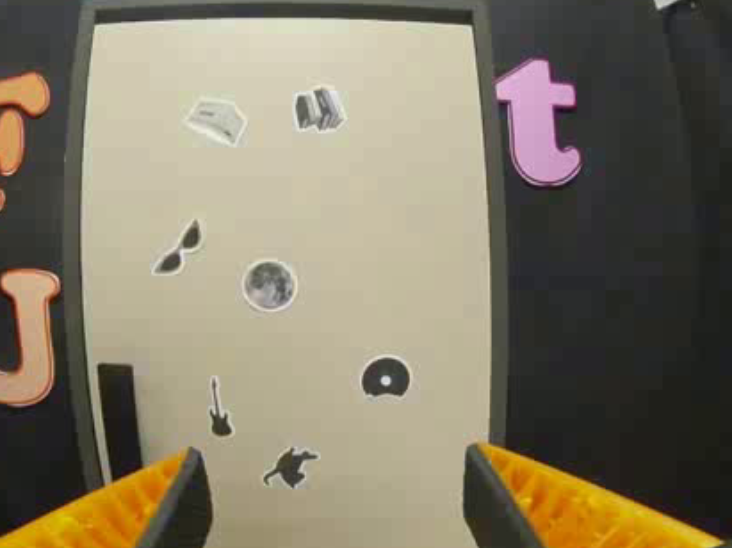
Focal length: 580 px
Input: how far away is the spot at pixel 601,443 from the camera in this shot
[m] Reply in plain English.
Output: The spot at pixel 601,443 sits 1.086 meters from the camera.
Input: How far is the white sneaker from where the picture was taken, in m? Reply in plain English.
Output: This image doesn't seem to have a white sneaker in it.
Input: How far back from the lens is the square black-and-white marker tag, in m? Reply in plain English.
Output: I'd need a view that shows the square black-and-white marker tag, and this one doesn't.
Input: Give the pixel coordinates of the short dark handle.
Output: 118,419
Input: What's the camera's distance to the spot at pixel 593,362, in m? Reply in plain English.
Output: From the viewpoint of this photo, the spot at pixel 593,362 is 1.084 meters away.
